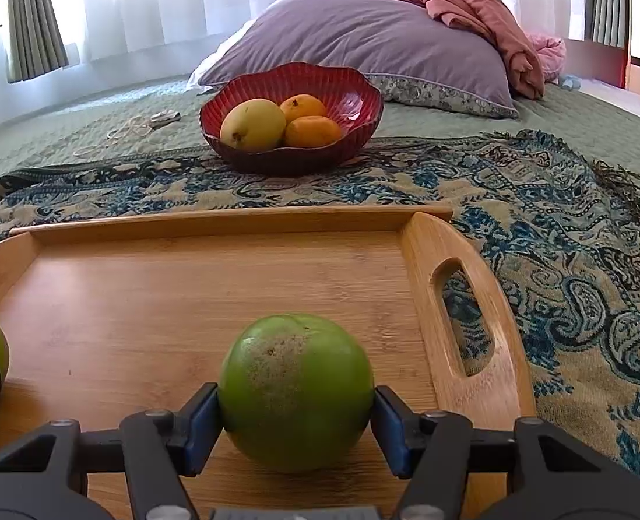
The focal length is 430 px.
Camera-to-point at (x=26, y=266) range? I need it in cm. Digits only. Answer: 29.9
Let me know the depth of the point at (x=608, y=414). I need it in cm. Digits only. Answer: 16.3
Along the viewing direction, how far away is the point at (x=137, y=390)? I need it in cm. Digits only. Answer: 19.3
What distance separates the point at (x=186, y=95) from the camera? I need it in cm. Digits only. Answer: 99.9
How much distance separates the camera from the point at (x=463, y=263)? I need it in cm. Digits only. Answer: 22.7
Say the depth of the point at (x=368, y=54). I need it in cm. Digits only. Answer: 77.0
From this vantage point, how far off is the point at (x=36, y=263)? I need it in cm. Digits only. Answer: 30.4
